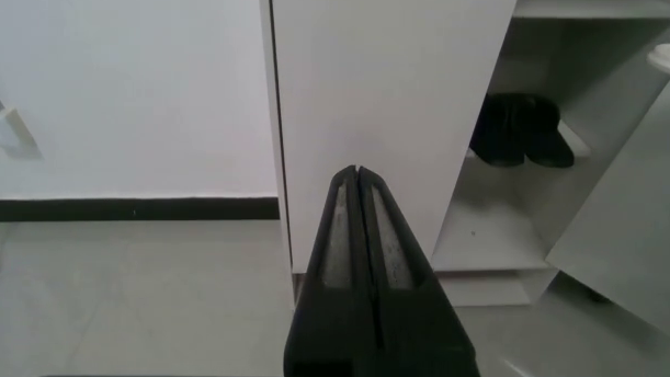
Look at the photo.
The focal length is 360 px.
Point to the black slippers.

(522, 130)

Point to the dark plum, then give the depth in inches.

Not in the image

